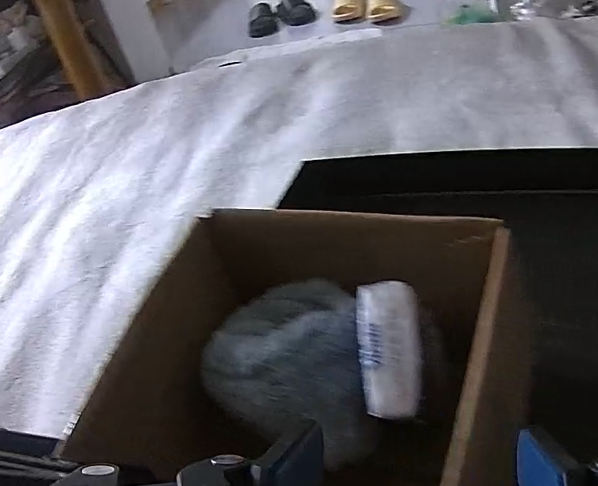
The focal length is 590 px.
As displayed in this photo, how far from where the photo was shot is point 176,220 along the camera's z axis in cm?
50.2

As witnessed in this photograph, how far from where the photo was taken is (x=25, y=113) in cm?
141.6

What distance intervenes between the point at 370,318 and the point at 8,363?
0.348 meters

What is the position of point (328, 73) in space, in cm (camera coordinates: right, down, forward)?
(2.7, -18.4, 63.0)

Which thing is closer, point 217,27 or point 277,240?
point 277,240

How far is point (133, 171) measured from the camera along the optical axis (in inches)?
24.17

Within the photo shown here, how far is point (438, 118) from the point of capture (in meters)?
0.498

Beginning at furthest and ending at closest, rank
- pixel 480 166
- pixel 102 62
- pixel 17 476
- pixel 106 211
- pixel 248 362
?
pixel 102 62 > pixel 106 211 > pixel 480 166 > pixel 248 362 > pixel 17 476

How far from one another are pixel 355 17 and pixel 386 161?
1.642 metres

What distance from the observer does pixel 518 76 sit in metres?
0.509

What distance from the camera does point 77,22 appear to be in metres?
1.186

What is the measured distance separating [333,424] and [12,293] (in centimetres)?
41.6

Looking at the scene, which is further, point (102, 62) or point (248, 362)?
point (102, 62)

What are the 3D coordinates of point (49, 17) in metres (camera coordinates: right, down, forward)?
(-0.555, -0.484, 1.138)

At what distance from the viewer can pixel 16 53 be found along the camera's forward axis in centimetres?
140.7

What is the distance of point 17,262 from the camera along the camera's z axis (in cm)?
56.4

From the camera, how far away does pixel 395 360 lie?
0.213m

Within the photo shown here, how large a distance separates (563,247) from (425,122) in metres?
0.208

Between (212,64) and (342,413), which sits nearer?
(342,413)

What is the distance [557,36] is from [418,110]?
0.183 meters

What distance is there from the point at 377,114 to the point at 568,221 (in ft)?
0.783

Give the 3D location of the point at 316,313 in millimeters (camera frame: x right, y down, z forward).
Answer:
(7, 30, 253)

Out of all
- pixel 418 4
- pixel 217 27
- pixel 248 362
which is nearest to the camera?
pixel 248 362
